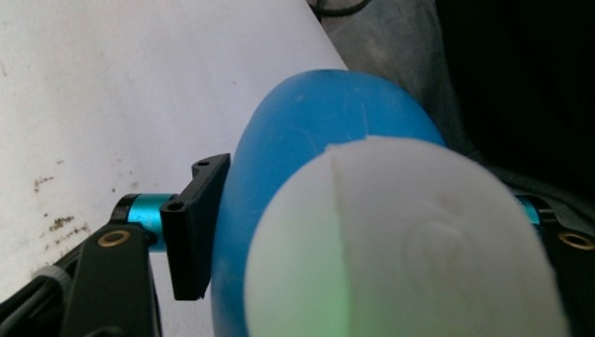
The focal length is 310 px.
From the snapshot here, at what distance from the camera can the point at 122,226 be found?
3.36 inches

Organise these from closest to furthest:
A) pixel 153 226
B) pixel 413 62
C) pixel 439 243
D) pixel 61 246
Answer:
pixel 439 243, pixel 153 226, pixel 61 246, pixel 413 62

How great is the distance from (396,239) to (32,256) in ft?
0.809

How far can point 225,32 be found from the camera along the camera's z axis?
0.800 feet

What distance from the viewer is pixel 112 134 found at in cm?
22.3

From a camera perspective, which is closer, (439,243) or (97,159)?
(439,243)

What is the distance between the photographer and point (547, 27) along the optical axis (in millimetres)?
254

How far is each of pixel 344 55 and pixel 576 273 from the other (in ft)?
1.024

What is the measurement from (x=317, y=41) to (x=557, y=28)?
199 mm

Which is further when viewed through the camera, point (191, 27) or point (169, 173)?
point (191, 27)

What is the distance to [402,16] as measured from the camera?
1.130 ft

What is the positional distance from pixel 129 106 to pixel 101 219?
8.5 centimetres

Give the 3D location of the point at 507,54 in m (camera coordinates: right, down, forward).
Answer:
(0.189, -0.103, 0.272)

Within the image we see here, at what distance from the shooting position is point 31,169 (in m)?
0.215

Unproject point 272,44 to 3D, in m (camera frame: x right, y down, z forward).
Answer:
(-0.020, -0.100, 0.244)

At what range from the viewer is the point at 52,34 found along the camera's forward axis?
237 mm

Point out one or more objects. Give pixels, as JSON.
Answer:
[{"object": "blue bottle", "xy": [316, 141]}]

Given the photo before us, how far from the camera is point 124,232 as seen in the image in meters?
0.082
